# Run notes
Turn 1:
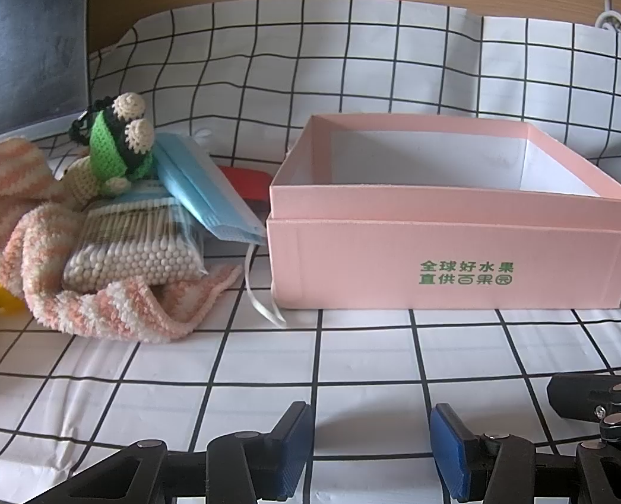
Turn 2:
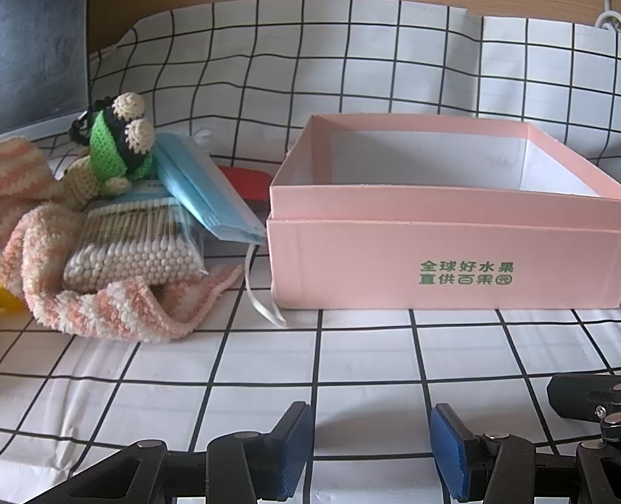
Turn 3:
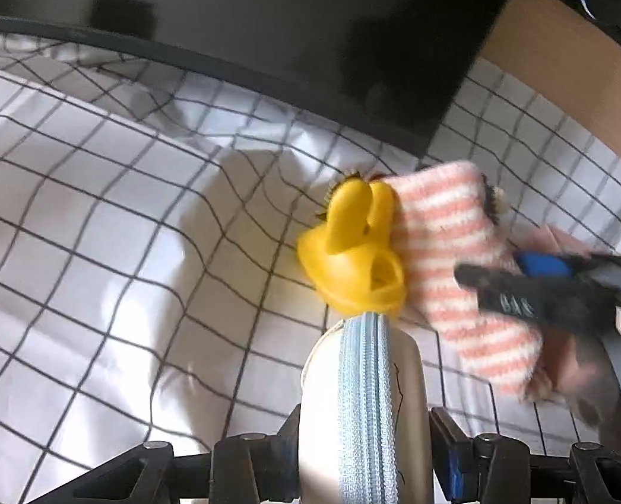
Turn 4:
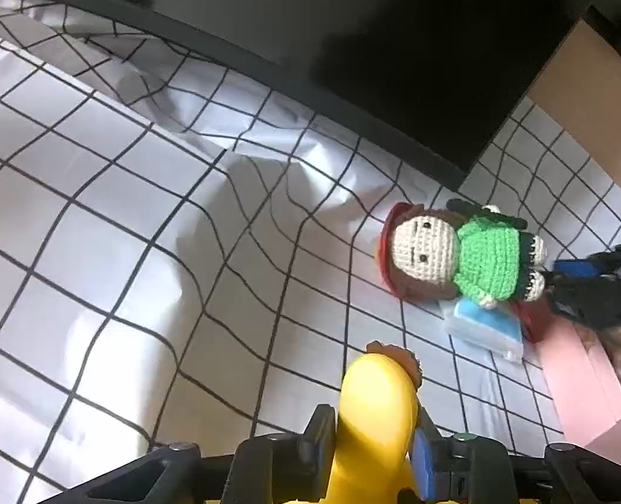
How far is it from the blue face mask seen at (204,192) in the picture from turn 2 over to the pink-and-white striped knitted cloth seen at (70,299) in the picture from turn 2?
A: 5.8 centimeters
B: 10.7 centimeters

B

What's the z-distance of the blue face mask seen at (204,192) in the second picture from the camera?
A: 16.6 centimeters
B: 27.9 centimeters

B

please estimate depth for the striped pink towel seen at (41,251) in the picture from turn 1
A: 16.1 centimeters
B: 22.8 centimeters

B

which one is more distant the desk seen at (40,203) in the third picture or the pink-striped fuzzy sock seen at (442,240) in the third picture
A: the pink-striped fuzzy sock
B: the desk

A

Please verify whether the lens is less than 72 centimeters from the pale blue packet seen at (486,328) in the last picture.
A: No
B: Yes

B

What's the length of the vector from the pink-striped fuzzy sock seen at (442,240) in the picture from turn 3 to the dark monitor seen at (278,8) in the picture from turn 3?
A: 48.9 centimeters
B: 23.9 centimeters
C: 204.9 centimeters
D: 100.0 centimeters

B

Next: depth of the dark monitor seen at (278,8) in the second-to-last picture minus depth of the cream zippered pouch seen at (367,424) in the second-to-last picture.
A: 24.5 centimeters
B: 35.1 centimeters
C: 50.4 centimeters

A

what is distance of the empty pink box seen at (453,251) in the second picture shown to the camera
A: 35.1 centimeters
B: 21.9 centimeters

B

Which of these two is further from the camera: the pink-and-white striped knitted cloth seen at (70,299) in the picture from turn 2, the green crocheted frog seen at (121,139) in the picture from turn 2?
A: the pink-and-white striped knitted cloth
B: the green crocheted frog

B

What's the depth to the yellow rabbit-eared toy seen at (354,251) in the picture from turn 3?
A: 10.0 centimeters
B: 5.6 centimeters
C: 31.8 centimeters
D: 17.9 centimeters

C

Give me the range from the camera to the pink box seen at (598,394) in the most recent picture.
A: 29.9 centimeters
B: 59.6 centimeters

A

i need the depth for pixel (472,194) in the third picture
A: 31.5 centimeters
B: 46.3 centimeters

A

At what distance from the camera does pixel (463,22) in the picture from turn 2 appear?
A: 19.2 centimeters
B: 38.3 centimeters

B

